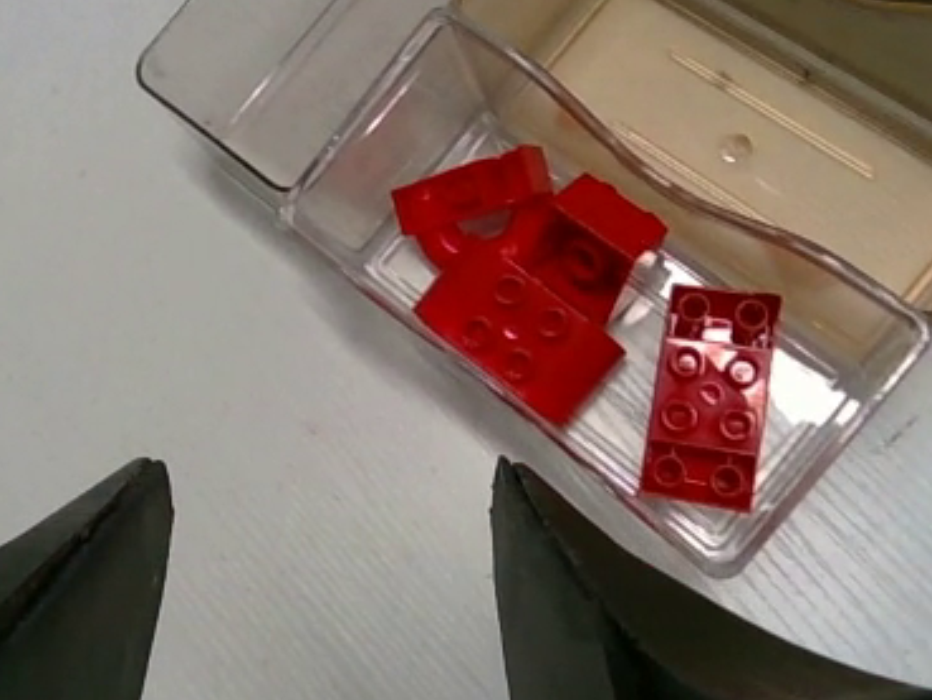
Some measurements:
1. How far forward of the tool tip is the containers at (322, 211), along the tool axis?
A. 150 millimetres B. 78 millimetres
A. 150 millimetres
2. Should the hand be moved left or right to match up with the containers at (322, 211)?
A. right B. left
B. left
